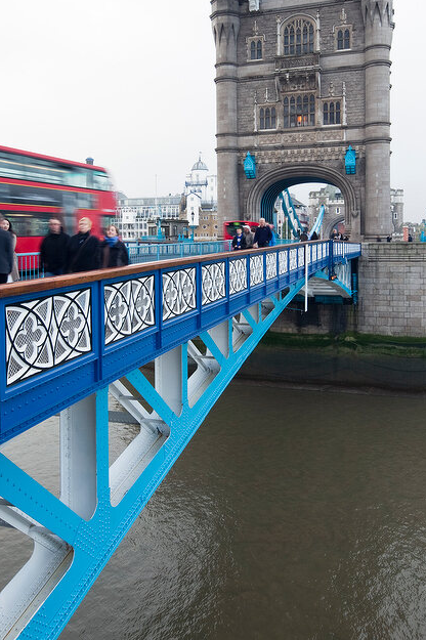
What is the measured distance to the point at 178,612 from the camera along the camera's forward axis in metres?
8.12

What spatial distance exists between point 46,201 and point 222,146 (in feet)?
50.8

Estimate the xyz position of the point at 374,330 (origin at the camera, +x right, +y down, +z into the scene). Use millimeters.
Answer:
(6059, 295, 19727)

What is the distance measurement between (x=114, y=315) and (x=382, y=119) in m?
22.3

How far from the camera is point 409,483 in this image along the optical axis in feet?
39.0

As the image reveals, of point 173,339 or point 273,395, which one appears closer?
point 173,339

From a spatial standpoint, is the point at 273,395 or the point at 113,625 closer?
the point at 113,625

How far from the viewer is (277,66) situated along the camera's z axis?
24.3m

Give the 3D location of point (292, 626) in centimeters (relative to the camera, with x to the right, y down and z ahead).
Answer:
(110, 418, 783)

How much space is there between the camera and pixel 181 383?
613 centimetres

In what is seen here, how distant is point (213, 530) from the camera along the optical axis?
1013 cm

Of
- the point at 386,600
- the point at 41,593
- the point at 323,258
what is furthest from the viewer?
the point at 323,258

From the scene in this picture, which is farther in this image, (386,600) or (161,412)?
(386,600)

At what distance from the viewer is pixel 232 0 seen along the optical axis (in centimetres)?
2439

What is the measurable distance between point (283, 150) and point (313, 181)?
292 cm

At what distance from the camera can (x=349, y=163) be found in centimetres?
2363

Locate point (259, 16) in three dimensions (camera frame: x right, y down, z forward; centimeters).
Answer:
(235, -1531, 2454)

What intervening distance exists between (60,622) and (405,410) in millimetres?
14854

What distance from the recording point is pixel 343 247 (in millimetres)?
18434

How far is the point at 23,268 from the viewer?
10.2m

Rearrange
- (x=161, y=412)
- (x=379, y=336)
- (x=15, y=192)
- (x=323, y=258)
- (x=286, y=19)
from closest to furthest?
1. (x=161, y=412)
2. (x=15, y=192)
3. (x=323, y=258)
4. (x=379, y=336)
5. (x=286, y=19)

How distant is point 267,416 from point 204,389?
9326 mm

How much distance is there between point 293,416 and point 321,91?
16148 mm
